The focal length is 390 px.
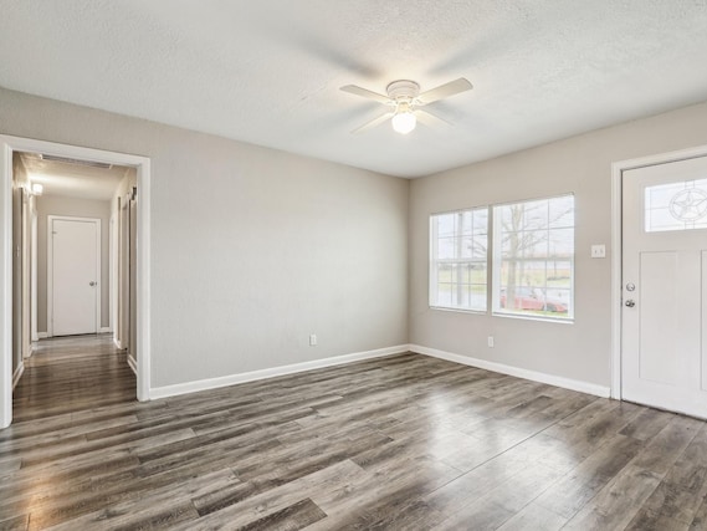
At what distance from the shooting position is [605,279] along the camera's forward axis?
3.61 m

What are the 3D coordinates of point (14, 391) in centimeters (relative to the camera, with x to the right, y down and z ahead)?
(-331, 123, 393)

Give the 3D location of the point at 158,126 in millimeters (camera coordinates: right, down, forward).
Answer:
(-1818, -1301, 3711)

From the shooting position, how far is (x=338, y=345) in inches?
196

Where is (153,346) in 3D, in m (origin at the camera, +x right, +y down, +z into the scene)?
(-1.86, 0.75, 3.70)

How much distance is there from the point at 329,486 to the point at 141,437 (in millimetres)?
1551

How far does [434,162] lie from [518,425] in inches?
124

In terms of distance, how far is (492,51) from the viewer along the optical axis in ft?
7.87

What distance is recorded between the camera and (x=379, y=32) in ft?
7.36

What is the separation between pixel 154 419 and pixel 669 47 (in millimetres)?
4429

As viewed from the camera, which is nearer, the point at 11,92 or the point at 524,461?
the point at 524,461

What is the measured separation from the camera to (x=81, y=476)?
2314 mm

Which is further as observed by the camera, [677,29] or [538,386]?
[538,386]

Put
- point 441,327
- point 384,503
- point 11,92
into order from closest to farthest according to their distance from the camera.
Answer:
point 384,503, point 11,92, point 441,327

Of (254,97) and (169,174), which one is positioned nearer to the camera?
(254,97)

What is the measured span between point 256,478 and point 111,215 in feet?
23.1

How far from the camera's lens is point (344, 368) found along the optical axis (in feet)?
15.5

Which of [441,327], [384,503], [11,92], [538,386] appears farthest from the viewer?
[441,327]

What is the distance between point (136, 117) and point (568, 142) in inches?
164

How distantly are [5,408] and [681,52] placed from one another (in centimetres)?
529

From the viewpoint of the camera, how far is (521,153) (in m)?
4.31

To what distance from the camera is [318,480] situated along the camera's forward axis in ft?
7.35

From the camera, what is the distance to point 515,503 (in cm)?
199
